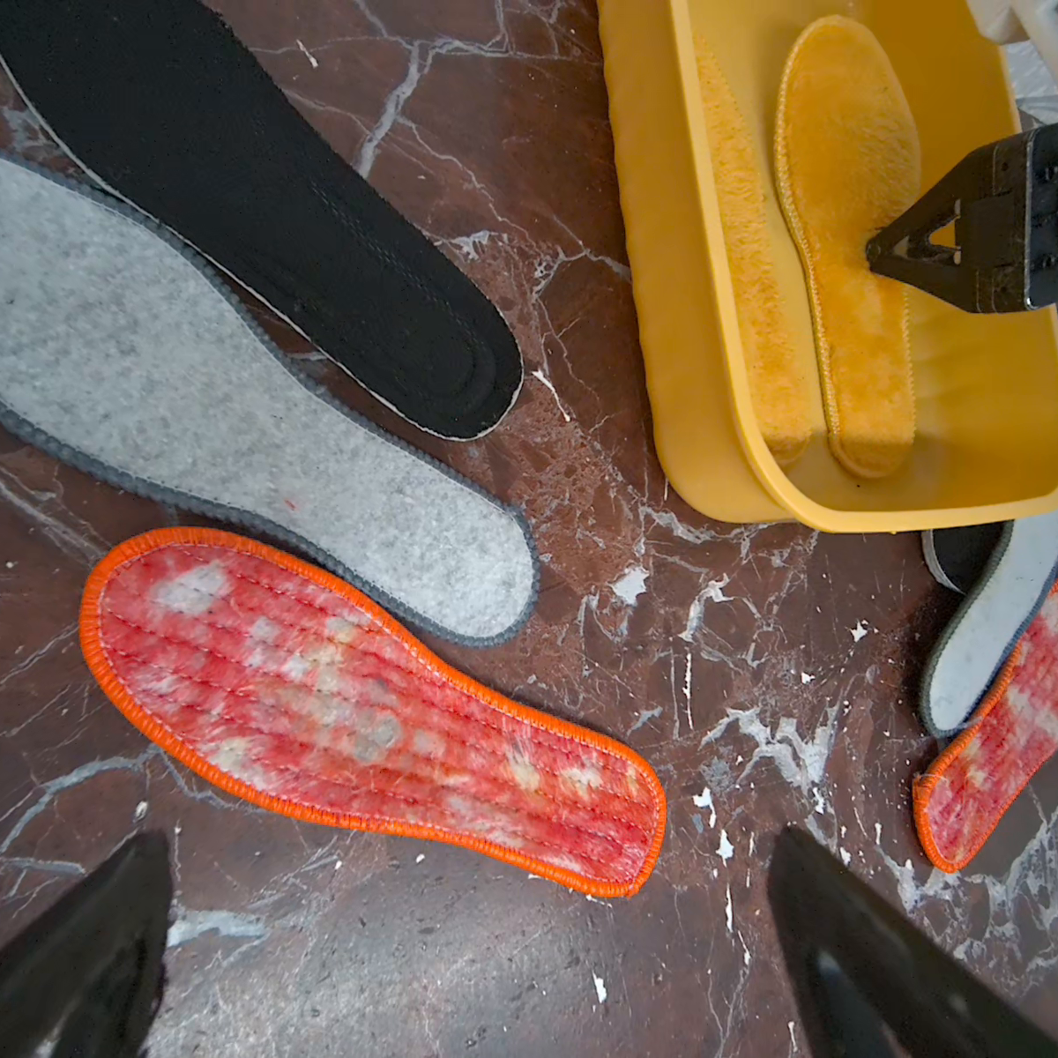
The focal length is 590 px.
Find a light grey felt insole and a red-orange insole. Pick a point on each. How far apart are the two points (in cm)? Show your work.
Light grey felt insole: pixel (56, 306), depth ≈ 19.5 cm
Red-orange insole: pixel (257, 666), depth ≈ 20.4 cm
Gap in the image plane ≈ 12.9 cm
Depth gap = 20.4 - 19.5 = 0.9 cm
Distance = sqrt(gap in the image plane^2 + depth gap^2) = sqrt(12.9^2 + 0.9^2) = 12.9 cm
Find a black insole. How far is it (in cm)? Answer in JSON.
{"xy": [162, 104], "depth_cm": 21.5}
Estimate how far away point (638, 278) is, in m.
0.282
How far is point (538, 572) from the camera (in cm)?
25.3
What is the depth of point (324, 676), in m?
0.212
